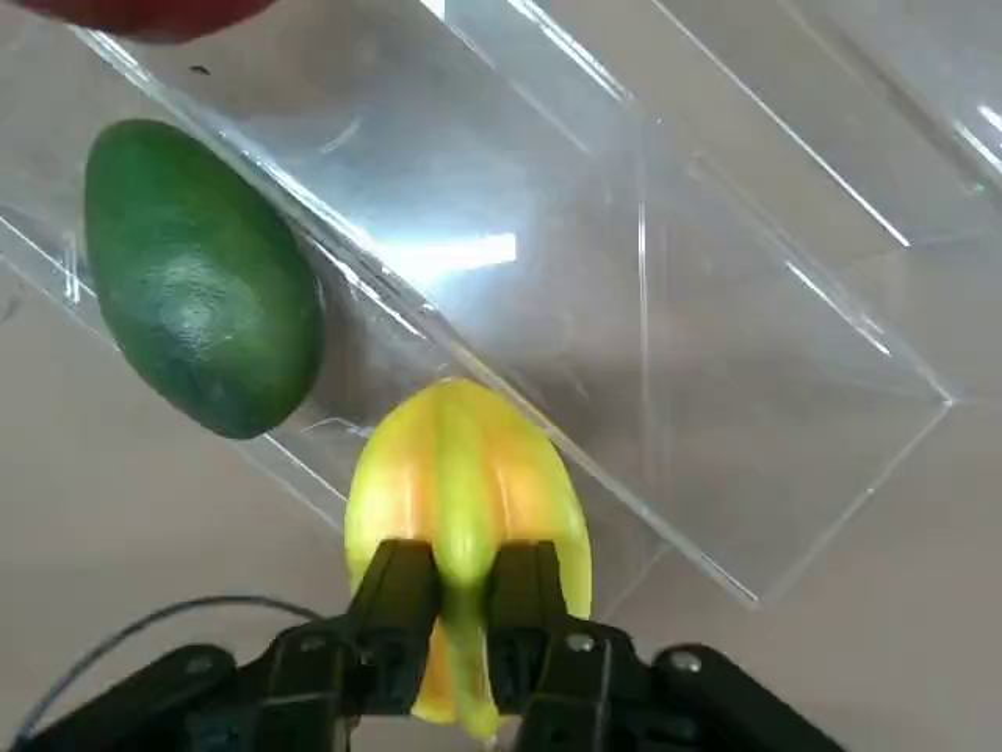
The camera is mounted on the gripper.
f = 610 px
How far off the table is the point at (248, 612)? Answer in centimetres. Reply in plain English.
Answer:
Measured up from the table, the point at (248, 612) is at 0.0 cm.
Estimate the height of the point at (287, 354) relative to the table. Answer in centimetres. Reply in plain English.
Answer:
The point at (287, 354) is 7.3 cm above the table.
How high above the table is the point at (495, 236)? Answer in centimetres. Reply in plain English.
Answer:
Relative to the table, the height of the point at (495, 236) is 0.0 cm.
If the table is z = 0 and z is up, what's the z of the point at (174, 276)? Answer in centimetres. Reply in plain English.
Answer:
Measured up from the table, the point at (174, 276) is at 8.5 cm.
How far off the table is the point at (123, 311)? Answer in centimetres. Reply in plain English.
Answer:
Relative to the table, the height of the point at (123, 311) is 8.1 cm.
